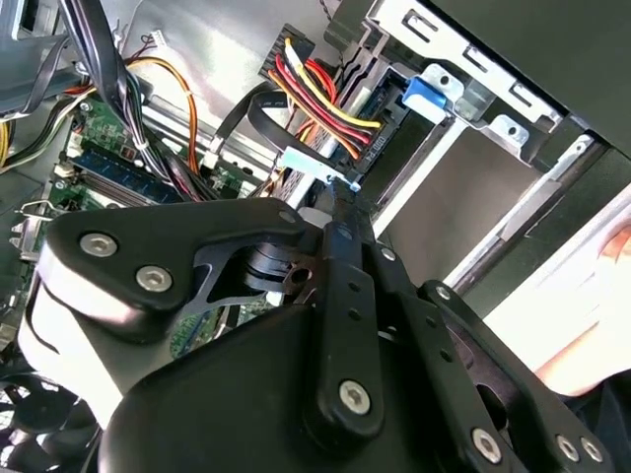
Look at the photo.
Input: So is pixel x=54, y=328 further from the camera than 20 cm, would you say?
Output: no
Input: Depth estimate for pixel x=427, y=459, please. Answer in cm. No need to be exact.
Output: I'd estimate 7 cm.
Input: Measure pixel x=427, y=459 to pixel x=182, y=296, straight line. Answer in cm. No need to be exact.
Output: ~5 cm
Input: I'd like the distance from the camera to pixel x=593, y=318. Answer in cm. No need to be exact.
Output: It's about 42 cm away.
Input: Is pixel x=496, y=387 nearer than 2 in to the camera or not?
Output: no
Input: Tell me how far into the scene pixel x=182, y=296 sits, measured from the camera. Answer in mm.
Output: Approximately 73 mm.
